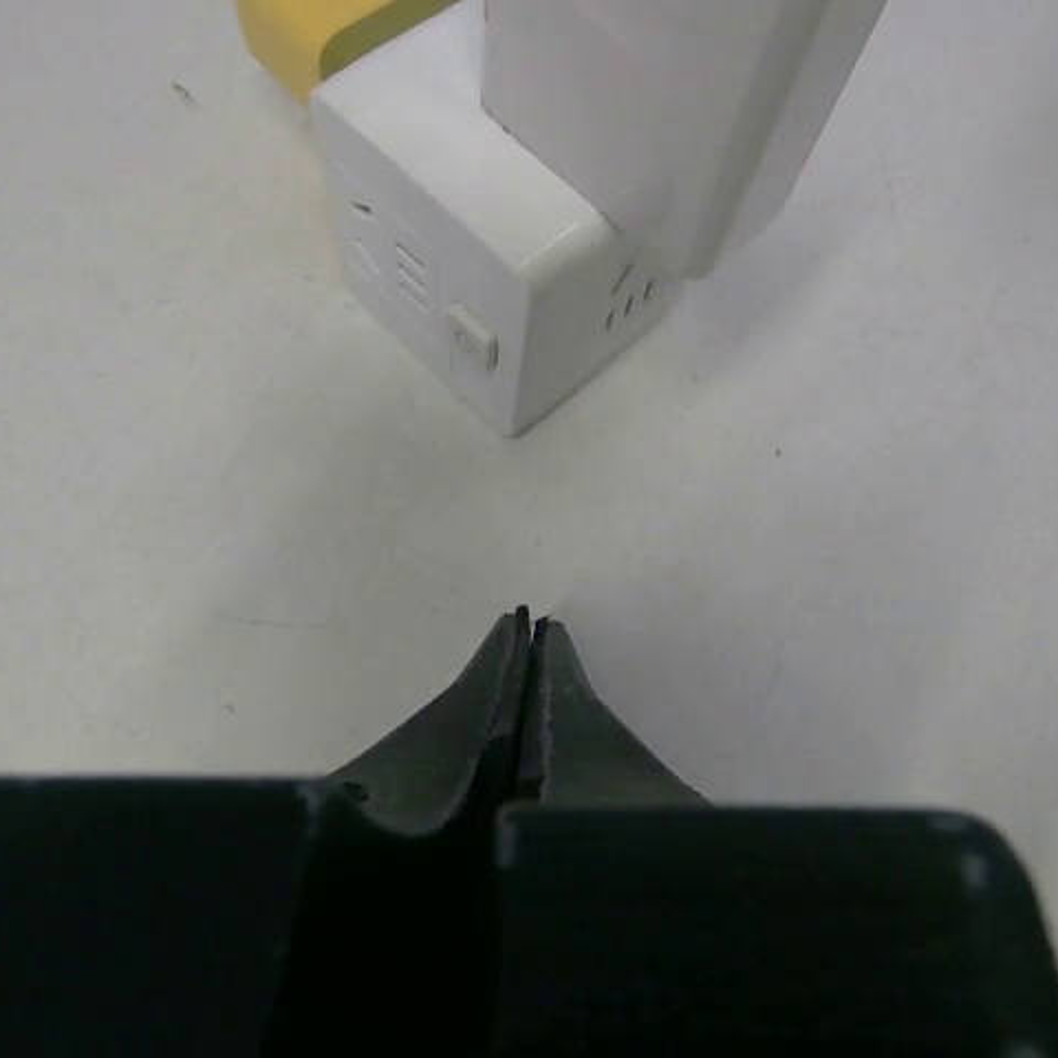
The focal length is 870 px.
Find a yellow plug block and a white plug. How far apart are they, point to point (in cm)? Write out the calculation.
Yellow plug block: at (300, 42), depth ≈ 17.4 cm
White plug: at (472, 252), depth ≈ 15.1 cm
Gap across the image ≈ 6.3 cm
Depth gap = 17.4 − 15.1 = 2.3 cm
Distance = √(gap across the image² + depth gap²) = √(6.3² + 2.3²) = 6.7 cm
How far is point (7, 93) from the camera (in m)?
0.22
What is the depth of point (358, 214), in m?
0.17
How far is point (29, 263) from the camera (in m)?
0.20
